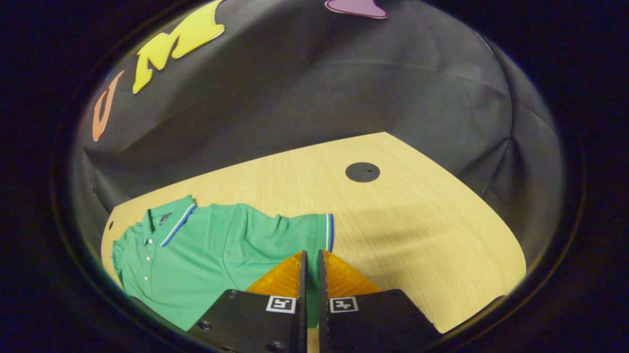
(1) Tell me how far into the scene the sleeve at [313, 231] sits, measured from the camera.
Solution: approx. 17.8 centimeters
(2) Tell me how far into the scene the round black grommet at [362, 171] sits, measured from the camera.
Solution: approx. 27.6 centimeters
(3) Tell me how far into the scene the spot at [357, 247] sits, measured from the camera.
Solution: approx. 16.0 centimeters
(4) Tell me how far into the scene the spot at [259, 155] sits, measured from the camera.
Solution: approx. 38.4 centimeters
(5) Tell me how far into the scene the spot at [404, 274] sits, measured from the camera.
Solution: approx. 11.8 centimeters
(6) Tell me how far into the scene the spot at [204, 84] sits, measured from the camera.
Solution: approx. 23.0 centimeters
